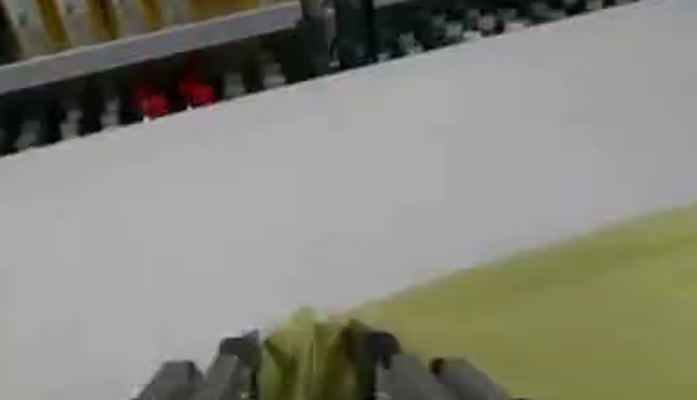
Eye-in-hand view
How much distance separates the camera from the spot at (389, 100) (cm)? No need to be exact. approximately 43 centimetres
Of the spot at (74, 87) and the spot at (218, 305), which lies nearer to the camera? the spot at (218, 305)
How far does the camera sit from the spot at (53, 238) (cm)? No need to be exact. approximately 31 centimetres
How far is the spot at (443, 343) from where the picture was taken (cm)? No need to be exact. approximately 24 centimetres
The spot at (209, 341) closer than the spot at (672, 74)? yep
